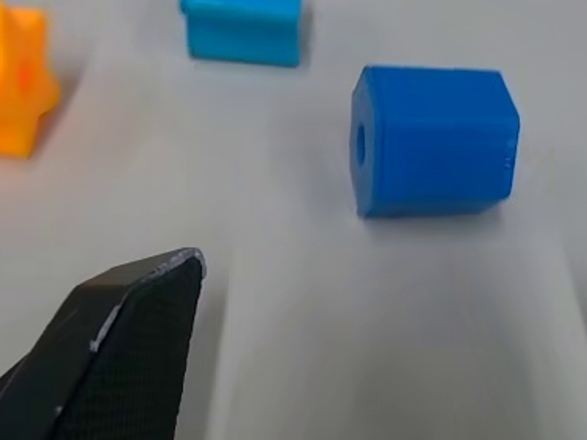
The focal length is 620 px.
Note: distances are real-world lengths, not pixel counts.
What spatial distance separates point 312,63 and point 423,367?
0.099 m

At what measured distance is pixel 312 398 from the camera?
4.43 inches

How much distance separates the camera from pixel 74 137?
0.501ft

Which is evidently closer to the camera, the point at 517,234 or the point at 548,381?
the point at 548,381

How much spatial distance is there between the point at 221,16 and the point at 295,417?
10.3cm

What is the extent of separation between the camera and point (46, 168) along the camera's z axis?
145 mm

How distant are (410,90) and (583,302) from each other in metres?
0.060

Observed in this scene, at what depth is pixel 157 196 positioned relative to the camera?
0.143 metres

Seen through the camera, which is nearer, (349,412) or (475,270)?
(349,412)

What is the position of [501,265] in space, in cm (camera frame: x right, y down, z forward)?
(4.7, 1.0, 13.4)

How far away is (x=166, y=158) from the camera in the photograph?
0.495 ft

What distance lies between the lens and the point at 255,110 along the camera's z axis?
0.165 meters

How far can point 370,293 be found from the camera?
5.04 inches

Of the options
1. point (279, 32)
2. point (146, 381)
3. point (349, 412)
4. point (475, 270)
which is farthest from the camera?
point (279, 32)

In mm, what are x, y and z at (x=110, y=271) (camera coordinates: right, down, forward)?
(-27, 8, 95)

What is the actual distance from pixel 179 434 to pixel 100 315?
4.5cm

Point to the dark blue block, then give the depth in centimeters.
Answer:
[435, 140], 12.0 centimeters

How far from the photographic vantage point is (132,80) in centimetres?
17.0
